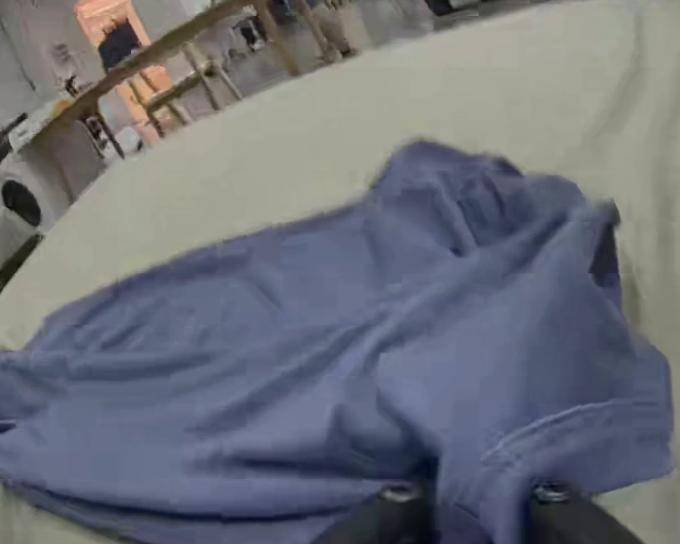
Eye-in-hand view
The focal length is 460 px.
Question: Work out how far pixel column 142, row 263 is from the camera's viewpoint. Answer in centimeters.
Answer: 57.0

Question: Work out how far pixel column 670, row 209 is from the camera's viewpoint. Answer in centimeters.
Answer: 23.6

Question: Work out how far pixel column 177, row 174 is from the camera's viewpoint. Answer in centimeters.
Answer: 83.8

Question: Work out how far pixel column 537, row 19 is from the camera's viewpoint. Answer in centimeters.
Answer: 70.5

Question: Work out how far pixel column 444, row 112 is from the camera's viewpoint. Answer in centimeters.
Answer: 50.2

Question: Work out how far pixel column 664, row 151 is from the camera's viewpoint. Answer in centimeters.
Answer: 27.9

